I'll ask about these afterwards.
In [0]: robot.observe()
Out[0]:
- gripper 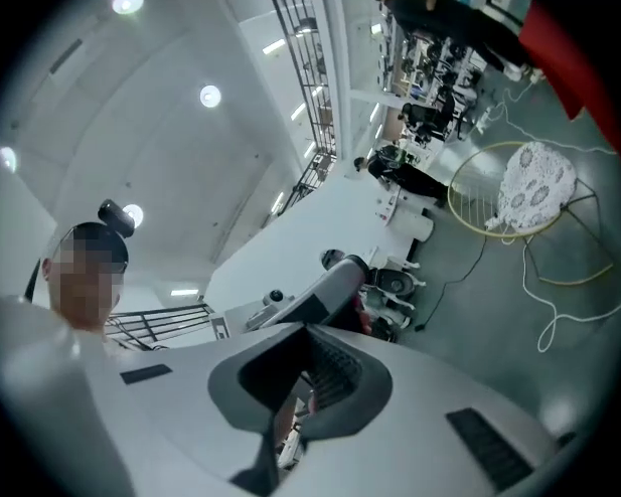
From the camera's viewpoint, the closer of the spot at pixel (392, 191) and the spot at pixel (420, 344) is the spot at pixel (420, 344).
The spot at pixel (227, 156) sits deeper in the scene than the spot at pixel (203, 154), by 0.63 m.
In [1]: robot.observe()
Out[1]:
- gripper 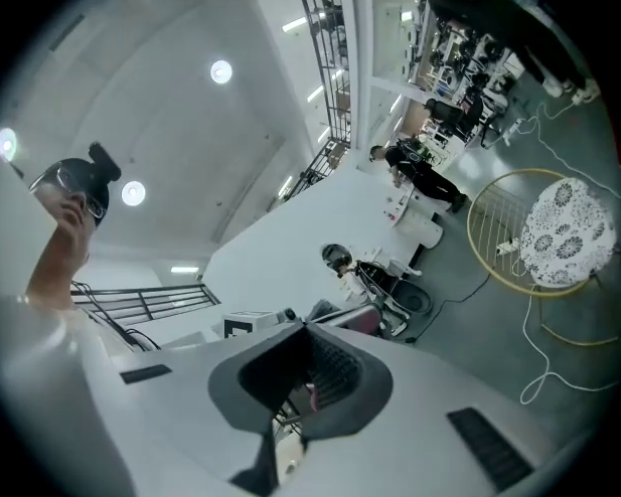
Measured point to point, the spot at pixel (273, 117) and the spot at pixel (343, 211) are 3.94 m apart.
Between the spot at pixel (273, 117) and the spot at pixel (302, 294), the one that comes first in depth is the spot at pixel (302, 294).
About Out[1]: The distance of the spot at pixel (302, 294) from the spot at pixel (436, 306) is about 1.99 m.
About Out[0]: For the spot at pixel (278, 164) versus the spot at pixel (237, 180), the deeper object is the spot at pixel (278, 164).
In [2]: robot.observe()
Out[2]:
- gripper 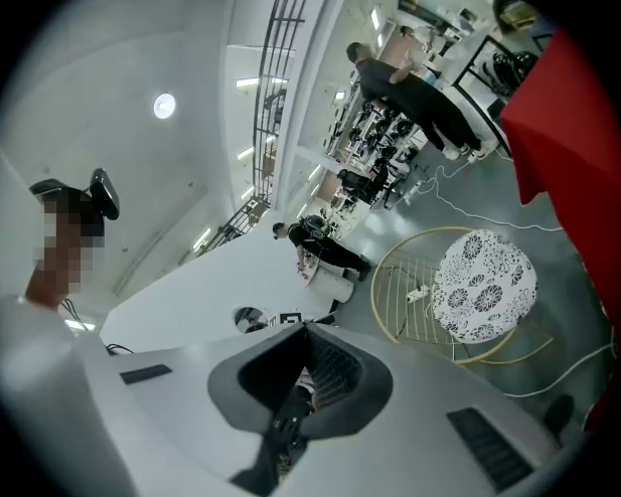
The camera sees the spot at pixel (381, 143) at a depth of 2.53 m.
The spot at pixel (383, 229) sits 2.46 m from the camera.
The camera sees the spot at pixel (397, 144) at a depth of 2.45 m.
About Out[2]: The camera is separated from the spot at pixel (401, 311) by 1.22 m.
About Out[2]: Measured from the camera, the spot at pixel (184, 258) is 4.29 m away.
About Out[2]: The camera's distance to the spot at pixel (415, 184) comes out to 2.03 m.
